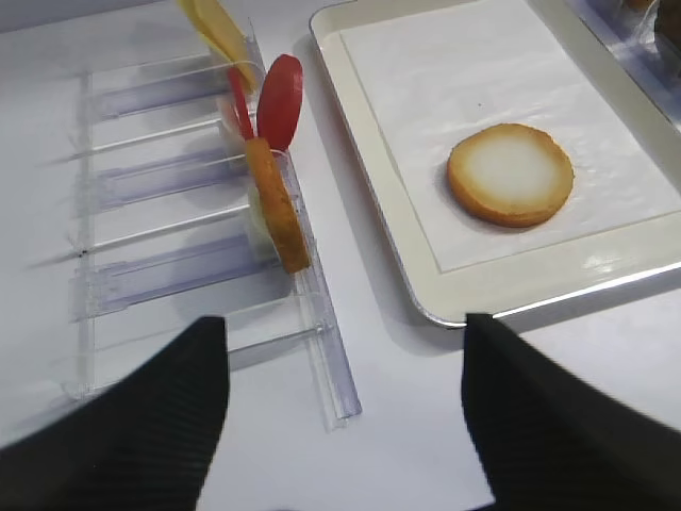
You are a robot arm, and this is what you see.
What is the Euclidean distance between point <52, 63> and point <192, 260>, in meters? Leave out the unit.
0.303

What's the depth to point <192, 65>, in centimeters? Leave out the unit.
53.5

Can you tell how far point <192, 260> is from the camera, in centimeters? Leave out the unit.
41.0

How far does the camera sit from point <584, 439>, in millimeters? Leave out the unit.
68

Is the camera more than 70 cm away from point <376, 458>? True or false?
False.

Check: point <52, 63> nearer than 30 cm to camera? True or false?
False.

